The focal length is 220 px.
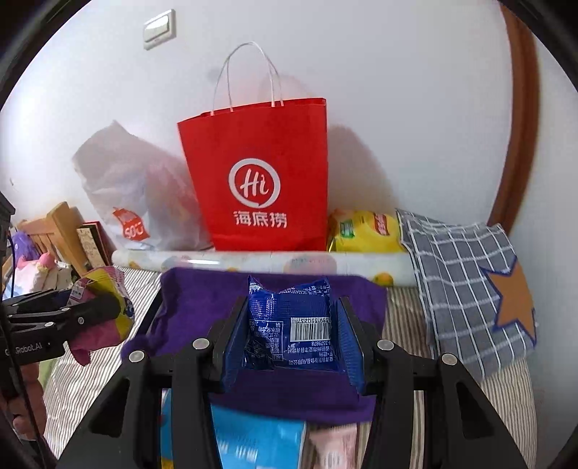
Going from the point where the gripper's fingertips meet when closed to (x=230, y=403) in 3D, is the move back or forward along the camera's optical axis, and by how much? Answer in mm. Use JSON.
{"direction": "forward", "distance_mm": 57}

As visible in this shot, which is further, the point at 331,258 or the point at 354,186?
the point at 354,186

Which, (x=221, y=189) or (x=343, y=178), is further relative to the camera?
(x=343, y=178)

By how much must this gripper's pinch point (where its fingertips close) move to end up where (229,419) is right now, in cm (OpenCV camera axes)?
(-6.3, 13.2, 3.1)

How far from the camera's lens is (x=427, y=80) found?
0.899 ft

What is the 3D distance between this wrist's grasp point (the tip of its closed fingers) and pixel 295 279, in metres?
0.21

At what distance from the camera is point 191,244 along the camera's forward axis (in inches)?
16.73

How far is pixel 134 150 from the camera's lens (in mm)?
300

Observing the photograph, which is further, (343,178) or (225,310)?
(343,178)

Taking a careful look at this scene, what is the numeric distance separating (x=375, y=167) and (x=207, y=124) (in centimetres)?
32.1

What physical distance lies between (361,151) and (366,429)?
0.46 metres

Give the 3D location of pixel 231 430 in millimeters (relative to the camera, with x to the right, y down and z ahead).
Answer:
(-59, 174, 150)

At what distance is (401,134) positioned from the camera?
14.05 inches

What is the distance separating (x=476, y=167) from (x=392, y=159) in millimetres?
223

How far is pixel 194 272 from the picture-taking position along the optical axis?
0.36 metres

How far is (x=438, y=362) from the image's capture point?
2.37 inches

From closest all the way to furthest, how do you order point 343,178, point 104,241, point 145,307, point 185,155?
1. point 185,155
2. point 145,307
3. point 343,178
4. point 104,241

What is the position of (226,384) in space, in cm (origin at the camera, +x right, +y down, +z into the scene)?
(-2.3, 4.7, 6.2)

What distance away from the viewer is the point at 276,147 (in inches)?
11.13

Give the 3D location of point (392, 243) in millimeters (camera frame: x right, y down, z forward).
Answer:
(182, -5, 385)

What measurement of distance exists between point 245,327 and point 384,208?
44.3 cm

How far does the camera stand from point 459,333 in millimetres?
229

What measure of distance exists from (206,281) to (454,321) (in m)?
0.39

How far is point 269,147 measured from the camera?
11.20 inches

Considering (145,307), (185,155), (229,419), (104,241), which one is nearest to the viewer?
(229,419)

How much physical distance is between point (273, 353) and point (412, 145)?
1.452 feet

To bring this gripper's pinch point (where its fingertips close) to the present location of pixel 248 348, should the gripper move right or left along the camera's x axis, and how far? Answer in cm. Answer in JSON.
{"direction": "left", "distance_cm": 2.3}
